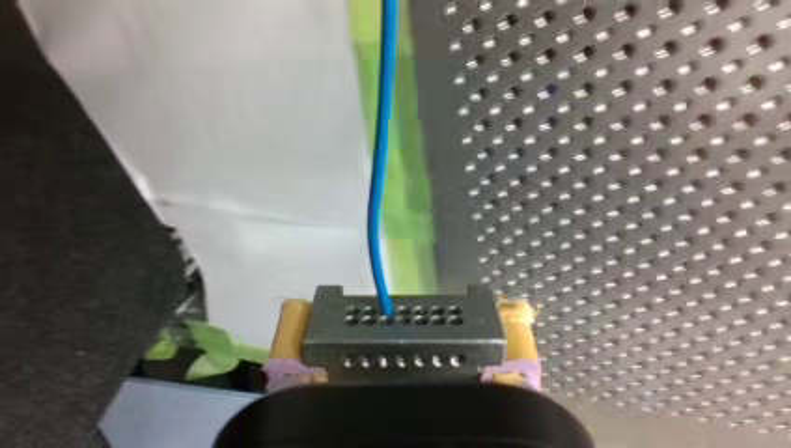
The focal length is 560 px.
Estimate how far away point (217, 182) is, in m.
0.497
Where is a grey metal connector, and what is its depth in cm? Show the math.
Position in the image: (402, 342)
Edges: (305, 334), (502, 334)
Size in the image = 502 - 305 = 197 px
True size ≈ 4.1 cm
Distance from the camera = focal length × true size / size in the image = 560 × 4.1 / 197 = 11.7 cm
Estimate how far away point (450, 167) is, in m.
0.377
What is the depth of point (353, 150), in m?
0.402
